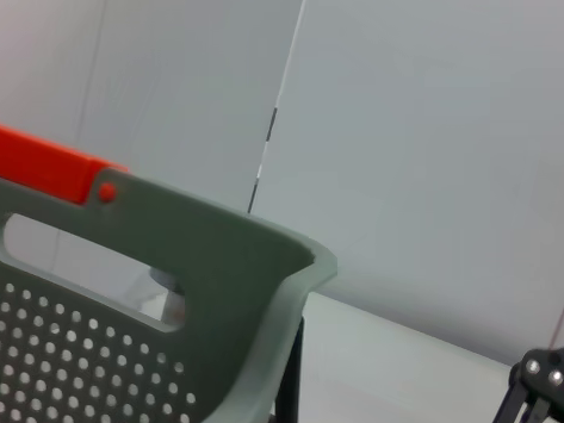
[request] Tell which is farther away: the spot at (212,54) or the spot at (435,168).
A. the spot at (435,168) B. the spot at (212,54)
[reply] A
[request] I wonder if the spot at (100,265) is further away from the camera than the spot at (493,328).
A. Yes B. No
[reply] B
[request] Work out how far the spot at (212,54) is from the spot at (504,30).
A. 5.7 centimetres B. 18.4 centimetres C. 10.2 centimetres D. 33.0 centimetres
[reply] D
